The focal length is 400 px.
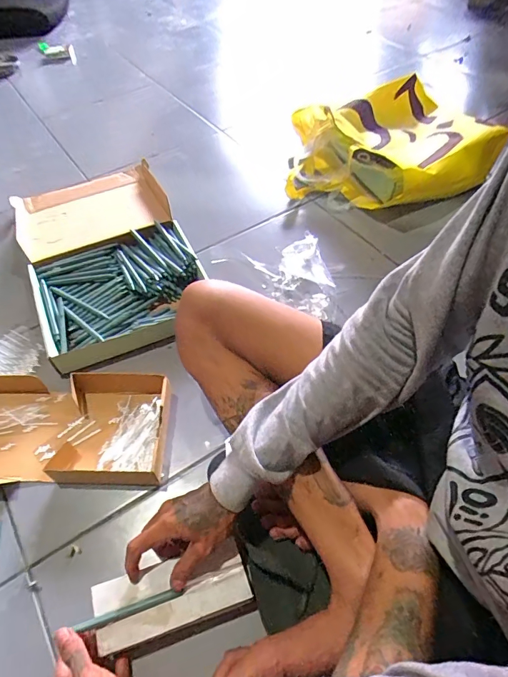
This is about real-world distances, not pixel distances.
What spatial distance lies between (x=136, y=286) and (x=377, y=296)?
1.574 feet

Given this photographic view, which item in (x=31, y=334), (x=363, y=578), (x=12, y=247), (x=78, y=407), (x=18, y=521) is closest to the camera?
(x=363, y=578)

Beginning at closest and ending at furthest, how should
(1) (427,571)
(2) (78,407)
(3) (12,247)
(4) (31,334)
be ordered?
(1) (427,571) → (2) (78,407) → (4) (31,334) → (3) (12,247)

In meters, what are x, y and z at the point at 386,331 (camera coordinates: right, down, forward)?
(0.131, -0.006, 0.415)

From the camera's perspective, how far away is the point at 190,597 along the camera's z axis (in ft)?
1.467

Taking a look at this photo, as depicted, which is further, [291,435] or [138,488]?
[138,488]

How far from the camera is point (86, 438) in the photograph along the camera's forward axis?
0.603m

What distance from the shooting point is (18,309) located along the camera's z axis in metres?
0.844

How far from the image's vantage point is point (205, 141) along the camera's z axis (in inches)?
54.12

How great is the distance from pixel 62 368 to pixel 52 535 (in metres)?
0.258

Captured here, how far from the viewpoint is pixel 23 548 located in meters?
0.505

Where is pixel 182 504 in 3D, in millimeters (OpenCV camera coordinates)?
(-84, 194, 452)

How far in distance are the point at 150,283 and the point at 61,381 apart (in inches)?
9.40

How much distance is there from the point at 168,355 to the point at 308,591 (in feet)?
1.394

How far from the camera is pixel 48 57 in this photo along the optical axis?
1.326 metres

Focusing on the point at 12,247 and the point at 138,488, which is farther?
the point at 12,247

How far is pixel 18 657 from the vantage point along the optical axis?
0.439 meters

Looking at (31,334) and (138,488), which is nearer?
(138,488)

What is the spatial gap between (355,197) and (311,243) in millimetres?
212

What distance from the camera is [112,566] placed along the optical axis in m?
0.509

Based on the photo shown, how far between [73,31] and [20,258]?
940 mm

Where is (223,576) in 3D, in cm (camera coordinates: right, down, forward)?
(-3.7, 28.7, 46.5)

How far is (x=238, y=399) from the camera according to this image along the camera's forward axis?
50.2 centimetres
